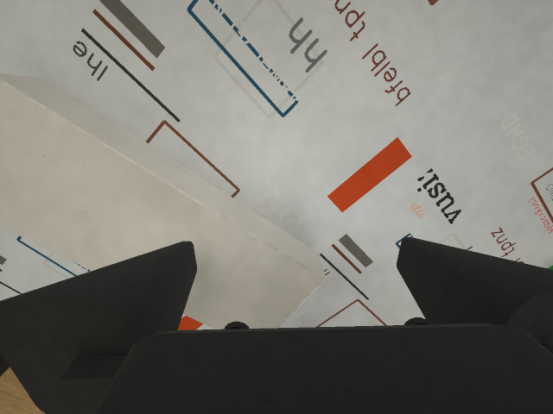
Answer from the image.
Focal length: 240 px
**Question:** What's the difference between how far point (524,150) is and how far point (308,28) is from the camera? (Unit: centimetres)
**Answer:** About 2.3 cm.

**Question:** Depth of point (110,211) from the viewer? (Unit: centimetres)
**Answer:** About 11.1 cm.

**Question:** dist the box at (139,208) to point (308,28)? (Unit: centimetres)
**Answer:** About 11.0 cm.

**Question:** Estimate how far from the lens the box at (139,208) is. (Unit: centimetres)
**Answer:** About 11.0 cm.

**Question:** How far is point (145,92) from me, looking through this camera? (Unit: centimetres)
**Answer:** About 11.6 cm.

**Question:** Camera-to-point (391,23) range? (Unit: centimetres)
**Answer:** About 10.7 cm.

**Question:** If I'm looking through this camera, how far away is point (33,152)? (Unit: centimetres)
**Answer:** About 10.0 cm.

